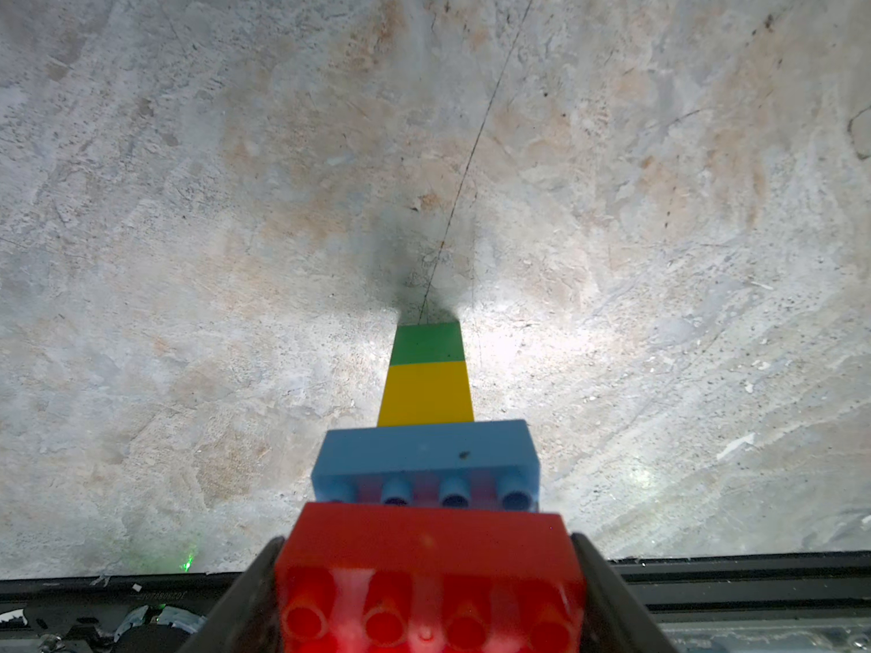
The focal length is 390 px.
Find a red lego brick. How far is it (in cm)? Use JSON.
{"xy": [425, 588], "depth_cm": 7.6}
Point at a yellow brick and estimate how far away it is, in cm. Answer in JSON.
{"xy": [425, 389], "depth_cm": 14.5}
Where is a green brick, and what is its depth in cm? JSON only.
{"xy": [425, 343], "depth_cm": 17.5}
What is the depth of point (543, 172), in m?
0.17
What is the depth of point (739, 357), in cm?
19.7
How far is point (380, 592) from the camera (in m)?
0.08
